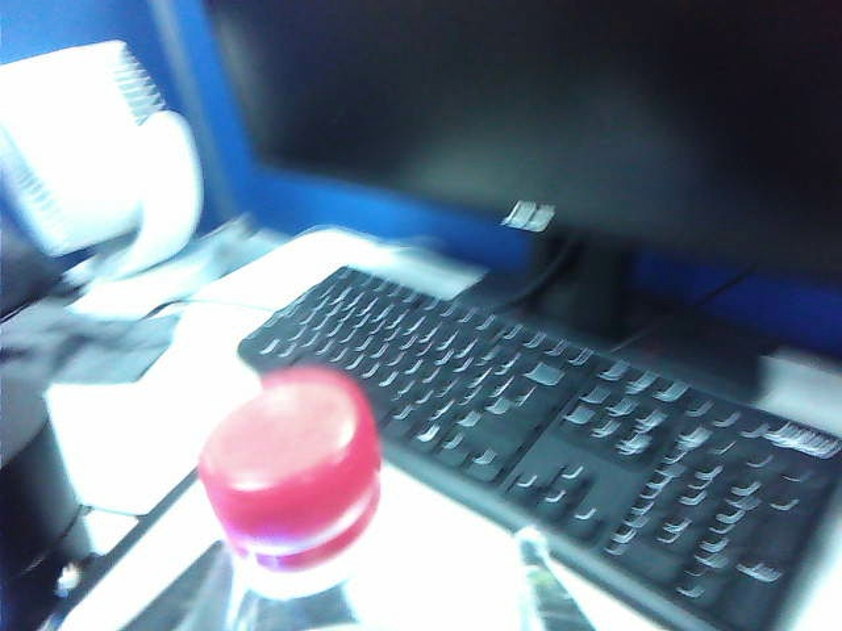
- For a student exercise: find the displacement, in the gripper frame, from the fingertips to the dark monitor. Use centimeters. A rough figure will do. Return JSON. Use signs: + is left and down and forward.
- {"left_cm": -12, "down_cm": -1, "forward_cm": 24}
- Which way should I jog the tool to line it up with the small round red cap, left or right? Return JSON.
- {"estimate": "left"}
- Should the arm shift up or down, in the image from its camera, to be aimed at the small round red cap? Return JSON.
- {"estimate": "up"}
